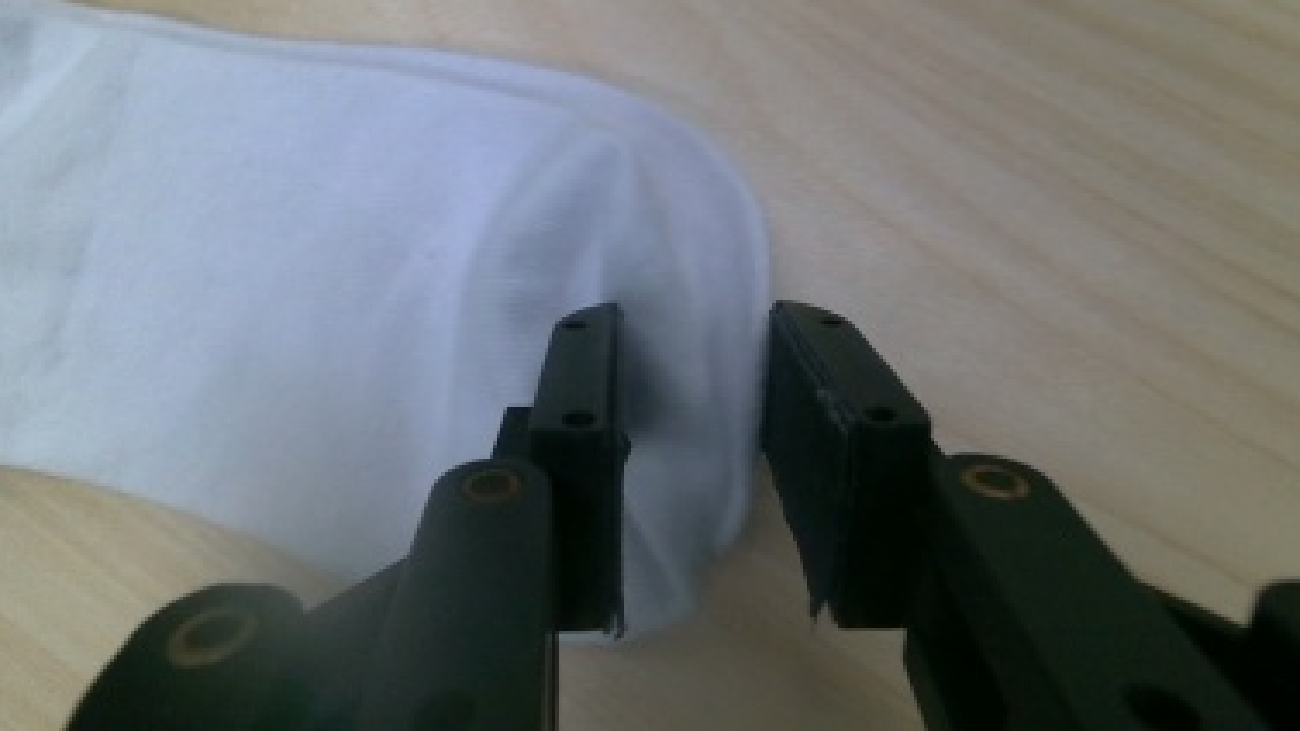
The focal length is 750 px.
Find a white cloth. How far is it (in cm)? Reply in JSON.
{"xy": [256, 243], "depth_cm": 12.3}
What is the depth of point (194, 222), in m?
0.13
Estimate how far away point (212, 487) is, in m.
0.14
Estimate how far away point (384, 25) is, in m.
0.14
